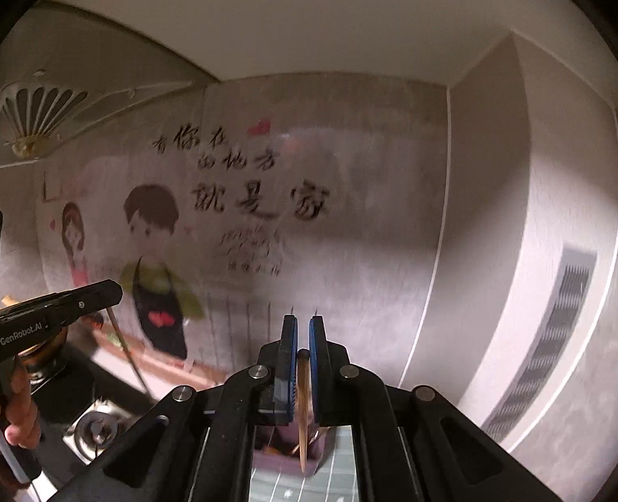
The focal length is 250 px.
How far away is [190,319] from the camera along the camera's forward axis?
1.520 ft

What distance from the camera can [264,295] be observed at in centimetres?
41.5

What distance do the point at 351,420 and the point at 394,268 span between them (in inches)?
12.79

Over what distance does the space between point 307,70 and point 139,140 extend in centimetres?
35.4

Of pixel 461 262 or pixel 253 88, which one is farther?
pixel 253 88

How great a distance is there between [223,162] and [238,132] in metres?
0.055

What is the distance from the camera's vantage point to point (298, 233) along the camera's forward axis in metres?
0.377

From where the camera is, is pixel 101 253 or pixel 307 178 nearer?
pixel 307 178

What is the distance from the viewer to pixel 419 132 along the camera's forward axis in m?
0.307

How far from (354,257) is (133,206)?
45.0 cm

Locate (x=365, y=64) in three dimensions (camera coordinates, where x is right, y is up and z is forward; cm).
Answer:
(8.0, 26.0, 26.7)

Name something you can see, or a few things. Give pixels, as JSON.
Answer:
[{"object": "white ceiling", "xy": [324, 30]}, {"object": "fan-shaped white vent grille", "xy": [35, 110]}, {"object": "slatted grey vent", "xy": [546, 348]}]

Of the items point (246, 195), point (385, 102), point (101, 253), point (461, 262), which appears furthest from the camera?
point (101, 253)

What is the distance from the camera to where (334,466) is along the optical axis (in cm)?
35.8

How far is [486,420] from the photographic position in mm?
190

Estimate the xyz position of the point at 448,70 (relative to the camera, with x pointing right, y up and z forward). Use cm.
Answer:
(18.6, 24.1, 22.4)

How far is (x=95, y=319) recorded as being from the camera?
561mm

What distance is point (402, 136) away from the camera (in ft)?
1.028
